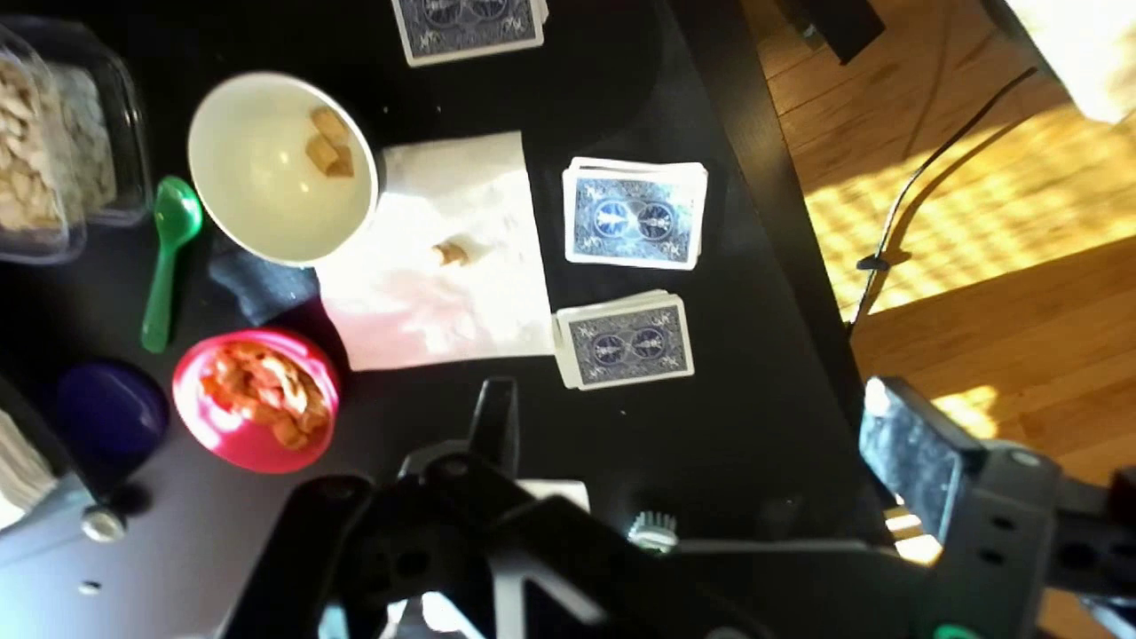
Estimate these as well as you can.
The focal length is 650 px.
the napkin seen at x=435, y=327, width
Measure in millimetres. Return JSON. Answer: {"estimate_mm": 165}
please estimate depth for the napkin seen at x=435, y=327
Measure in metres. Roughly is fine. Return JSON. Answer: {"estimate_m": 0.49}
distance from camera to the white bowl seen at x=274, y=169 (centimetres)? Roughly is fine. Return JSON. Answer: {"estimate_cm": 44}
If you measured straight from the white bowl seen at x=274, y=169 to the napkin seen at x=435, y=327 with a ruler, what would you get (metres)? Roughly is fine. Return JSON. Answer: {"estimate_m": 0.15}
